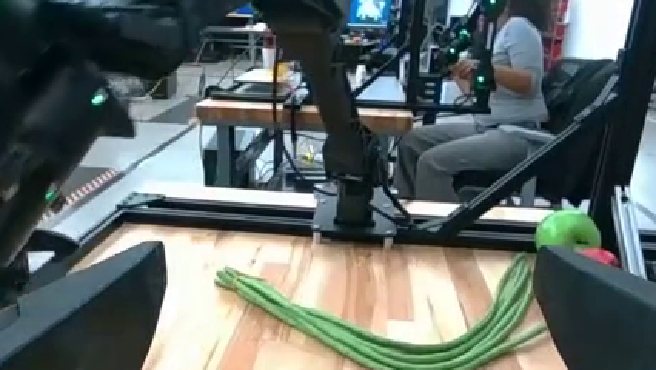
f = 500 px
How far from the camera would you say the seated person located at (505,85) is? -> ~79in
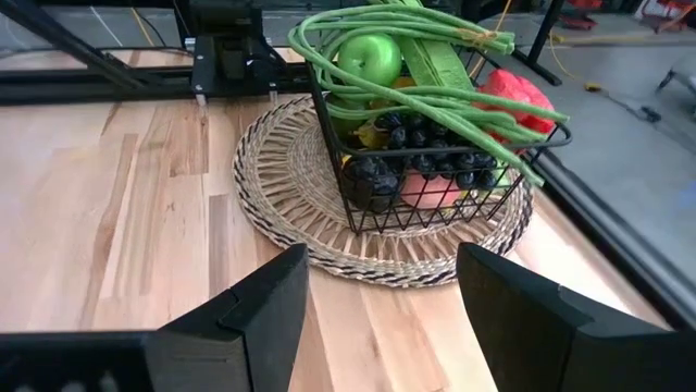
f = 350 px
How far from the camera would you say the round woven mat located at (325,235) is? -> ~14in
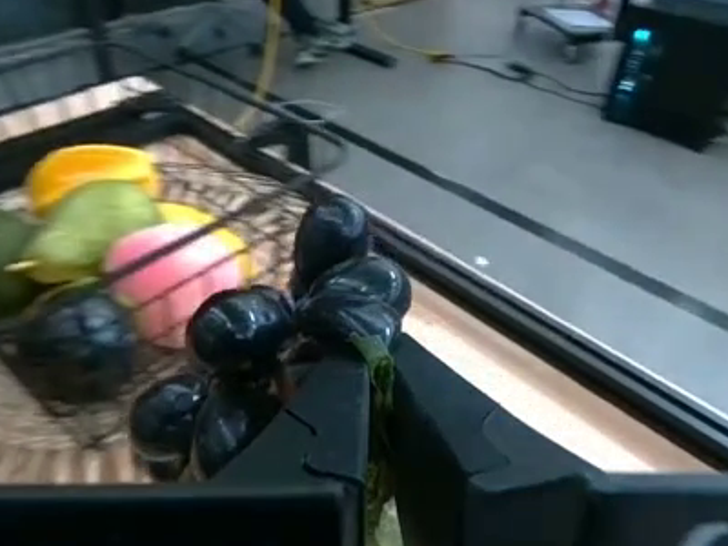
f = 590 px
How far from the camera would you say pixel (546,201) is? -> ~86in
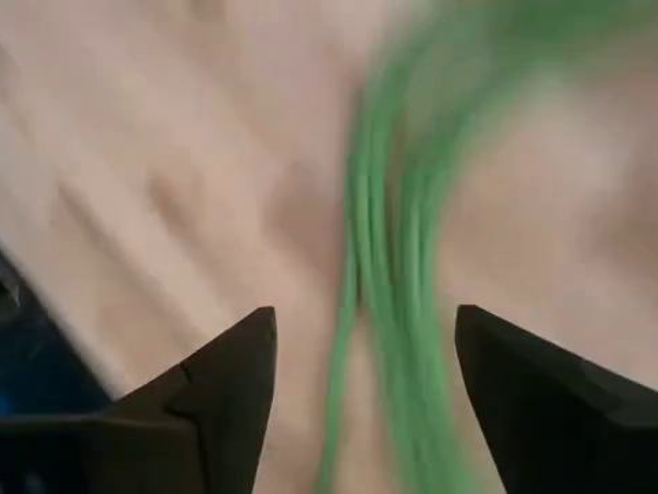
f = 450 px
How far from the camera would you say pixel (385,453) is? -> ~9in
